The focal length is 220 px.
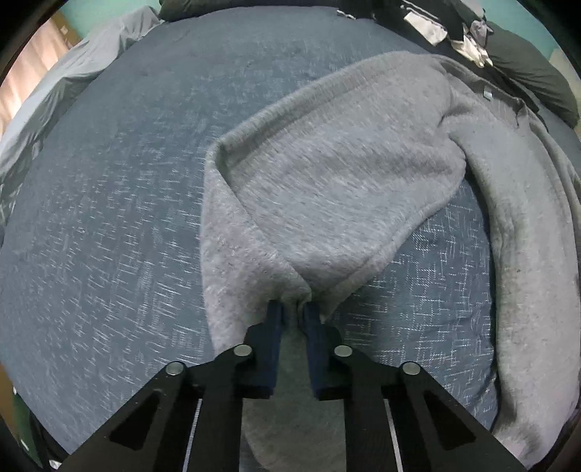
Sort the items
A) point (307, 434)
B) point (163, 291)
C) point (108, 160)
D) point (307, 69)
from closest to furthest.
point (307, 434)
point (163, 291)
point (108, 160)
point (307, 69)

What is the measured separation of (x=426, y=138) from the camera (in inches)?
6.09

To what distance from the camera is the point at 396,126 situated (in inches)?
6.36

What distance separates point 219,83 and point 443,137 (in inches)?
10.64

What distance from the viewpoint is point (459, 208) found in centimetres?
16.4

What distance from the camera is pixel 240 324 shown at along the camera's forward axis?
4.81 inches

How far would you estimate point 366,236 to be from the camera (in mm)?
143

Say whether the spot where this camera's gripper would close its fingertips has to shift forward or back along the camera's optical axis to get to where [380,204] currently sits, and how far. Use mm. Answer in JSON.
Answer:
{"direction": "forward", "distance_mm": 21}

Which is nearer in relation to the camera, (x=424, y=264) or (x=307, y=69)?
(x=424, y=264)

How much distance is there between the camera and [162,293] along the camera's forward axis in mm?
146

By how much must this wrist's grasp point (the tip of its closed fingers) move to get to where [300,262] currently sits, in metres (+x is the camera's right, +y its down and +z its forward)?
(0.006, -0.026, 0.007)

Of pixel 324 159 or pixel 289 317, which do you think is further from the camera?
pixel 324 159

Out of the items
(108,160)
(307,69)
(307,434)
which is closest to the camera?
(307,434)

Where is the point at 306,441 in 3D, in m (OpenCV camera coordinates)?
(0.011, 0.134, 0.113)

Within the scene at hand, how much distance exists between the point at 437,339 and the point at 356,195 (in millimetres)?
129

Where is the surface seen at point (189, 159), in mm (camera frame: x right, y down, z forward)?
(-93, -82, 179)

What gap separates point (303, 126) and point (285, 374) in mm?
185

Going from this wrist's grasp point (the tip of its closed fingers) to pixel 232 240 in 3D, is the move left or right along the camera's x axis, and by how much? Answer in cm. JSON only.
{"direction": "left", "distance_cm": 3.4}

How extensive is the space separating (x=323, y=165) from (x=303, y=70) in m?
0.181

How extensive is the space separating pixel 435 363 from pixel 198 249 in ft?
0.664

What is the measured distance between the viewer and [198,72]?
0.238 m

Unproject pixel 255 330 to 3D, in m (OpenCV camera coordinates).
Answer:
(-0.016, 0.036, 0.094)

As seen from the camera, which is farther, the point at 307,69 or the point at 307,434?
the point at 307,69

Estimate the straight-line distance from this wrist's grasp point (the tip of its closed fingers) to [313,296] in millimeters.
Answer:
17

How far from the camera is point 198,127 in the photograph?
193 mm

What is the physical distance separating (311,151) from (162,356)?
190 mm

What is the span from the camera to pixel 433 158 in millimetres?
149
